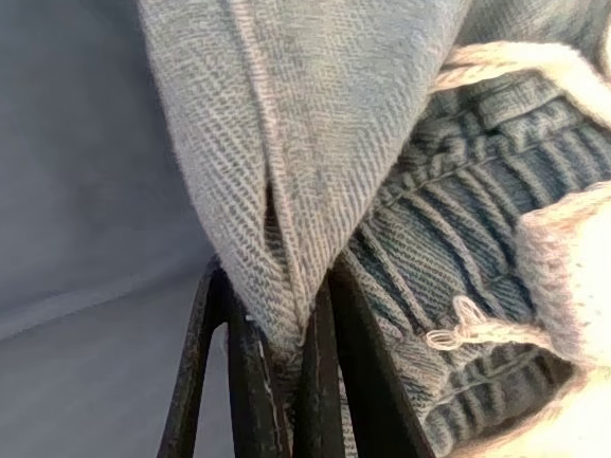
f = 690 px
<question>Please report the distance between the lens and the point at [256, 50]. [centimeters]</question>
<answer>Around 11.3 cm.</answer>
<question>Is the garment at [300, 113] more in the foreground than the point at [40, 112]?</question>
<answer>Yes.</answer>
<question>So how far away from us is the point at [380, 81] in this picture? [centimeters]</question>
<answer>Around 12.1 cm.</answer>
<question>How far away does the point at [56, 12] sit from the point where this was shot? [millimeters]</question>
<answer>Around 163 mm.</answer>
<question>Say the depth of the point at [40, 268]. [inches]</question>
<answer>Around 6.3 in.</answer>
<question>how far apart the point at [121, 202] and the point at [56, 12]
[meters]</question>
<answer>Around 0.048 m.</answer>
